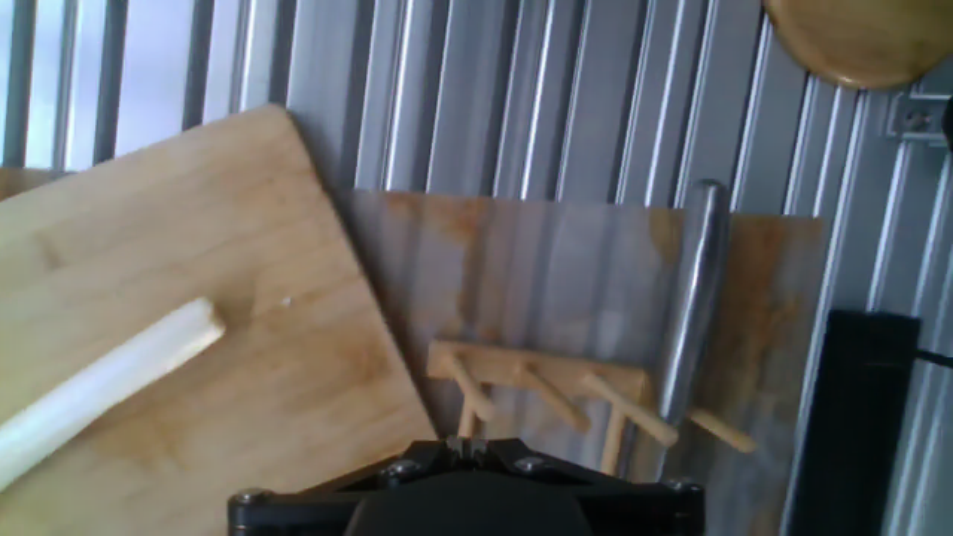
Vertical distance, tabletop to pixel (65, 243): 2.0 centimeters
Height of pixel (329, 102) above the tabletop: 0.0 centimeters
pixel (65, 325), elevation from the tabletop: 2.0 centimeters
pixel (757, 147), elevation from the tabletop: 0.0 centimeters
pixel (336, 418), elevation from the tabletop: 1.9 centimeters
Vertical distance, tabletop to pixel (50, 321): 2.0 centimeters
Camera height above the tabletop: 38.2 centimeters
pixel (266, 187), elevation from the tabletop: 2.0 centimeters
